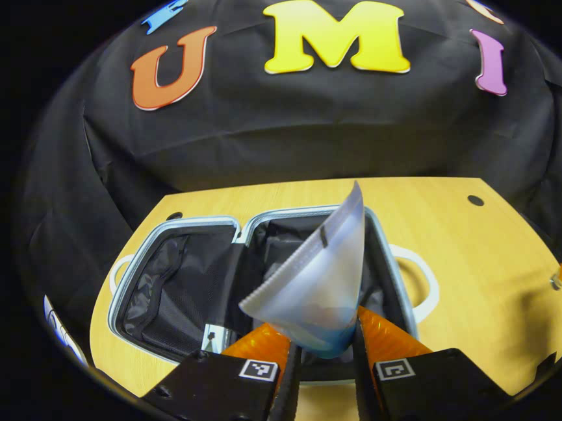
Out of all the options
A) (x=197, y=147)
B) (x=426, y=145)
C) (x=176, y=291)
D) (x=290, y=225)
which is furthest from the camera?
(x=197, y=147)

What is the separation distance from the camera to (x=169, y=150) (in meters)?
0.53

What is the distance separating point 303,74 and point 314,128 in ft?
0.52

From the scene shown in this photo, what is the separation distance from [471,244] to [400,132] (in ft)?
1.15

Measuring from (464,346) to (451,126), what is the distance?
1.901ft

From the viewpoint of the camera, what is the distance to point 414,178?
493mm

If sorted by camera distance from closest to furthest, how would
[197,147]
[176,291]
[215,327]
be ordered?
1. [215,327]
2. [176,291]
3. [197,147]

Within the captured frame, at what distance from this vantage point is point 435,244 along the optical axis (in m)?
0.30

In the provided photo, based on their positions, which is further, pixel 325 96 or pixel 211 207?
pixel 211 207

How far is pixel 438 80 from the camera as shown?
0.971 ft

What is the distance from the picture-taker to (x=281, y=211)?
0.36 meters

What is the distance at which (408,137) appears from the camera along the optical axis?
423 mm

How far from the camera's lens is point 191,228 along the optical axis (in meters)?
0.38

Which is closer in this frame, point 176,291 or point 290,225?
point 176,291

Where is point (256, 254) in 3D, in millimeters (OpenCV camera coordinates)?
(-41, 79, 323)

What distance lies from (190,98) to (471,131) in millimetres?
782

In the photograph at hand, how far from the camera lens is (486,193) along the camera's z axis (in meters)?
0.37

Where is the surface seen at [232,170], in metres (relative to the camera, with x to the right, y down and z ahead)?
(-0.141, -0.125, 0.564)

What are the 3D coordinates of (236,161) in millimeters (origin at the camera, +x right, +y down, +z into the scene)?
(-125, -149, 543)

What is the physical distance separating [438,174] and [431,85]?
0.31 m

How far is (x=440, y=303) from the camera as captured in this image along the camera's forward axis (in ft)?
0.68

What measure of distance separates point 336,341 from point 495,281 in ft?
1.17

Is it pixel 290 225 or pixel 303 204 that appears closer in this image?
pixel 290 225
